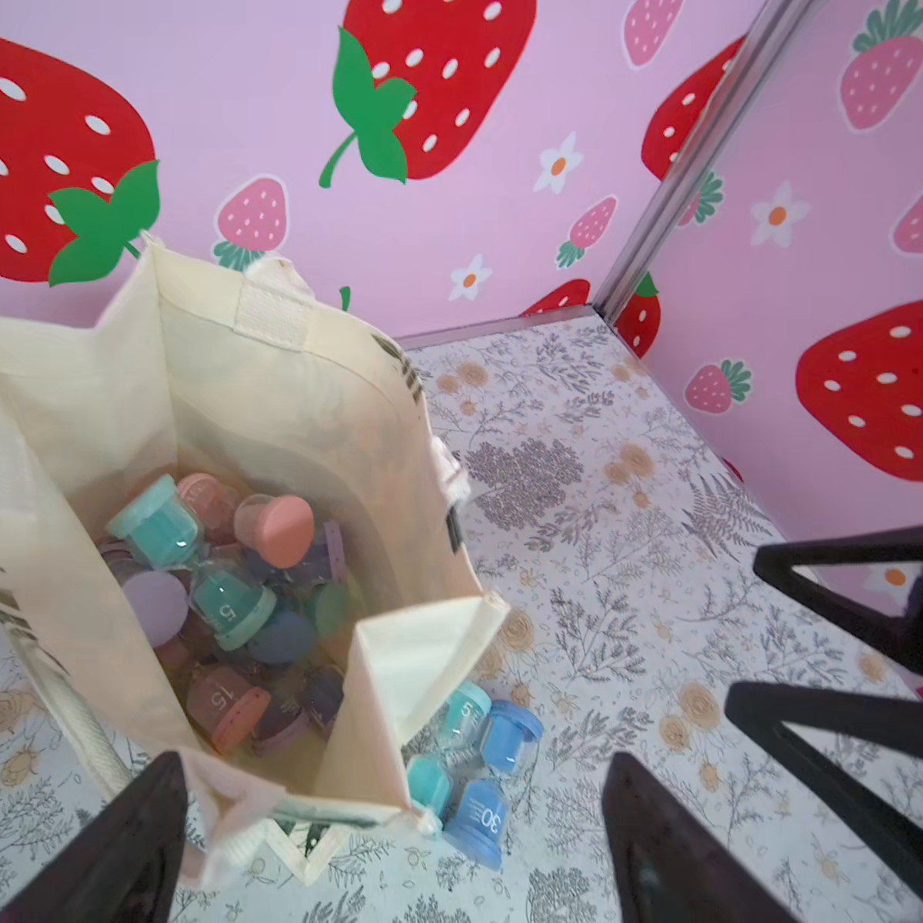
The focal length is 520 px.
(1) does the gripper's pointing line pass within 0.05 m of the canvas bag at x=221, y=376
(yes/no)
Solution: No
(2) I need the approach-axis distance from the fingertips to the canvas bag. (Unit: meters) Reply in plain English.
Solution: Ignoring sideways offset, the canvas bag is ahead of the fingertips along the gripper's axis by 0.244 m.
